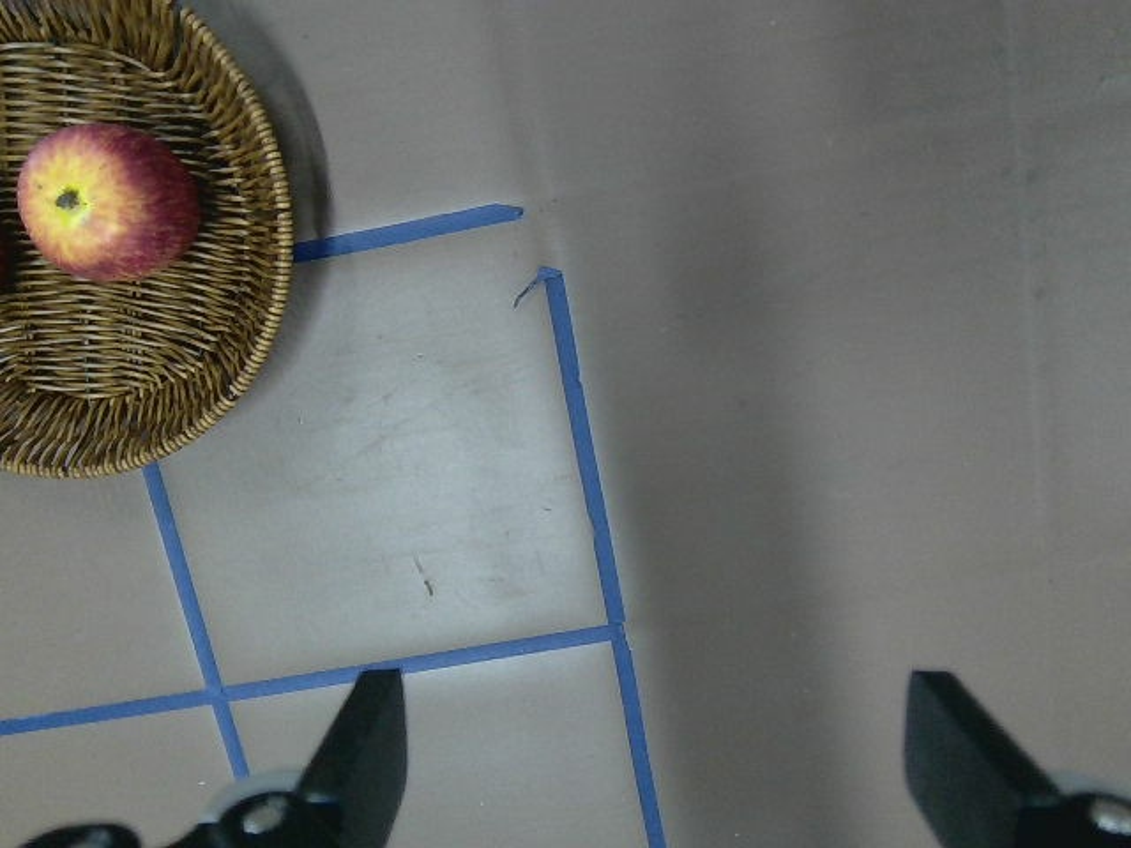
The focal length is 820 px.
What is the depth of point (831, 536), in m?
0.446
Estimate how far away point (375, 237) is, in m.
0.418
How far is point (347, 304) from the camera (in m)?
0.425
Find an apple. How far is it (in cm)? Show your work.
Location: (101, 198)
Edges: (100, 124), (117, 279)
Size in the image = √((117 - 100)² + (279 - 124)²) = 156 px
Physical size ≈ 6.6 cm
Depth = focal length · physical size / size in the image = 820 · 6.6 / 156 = 34.7 cm
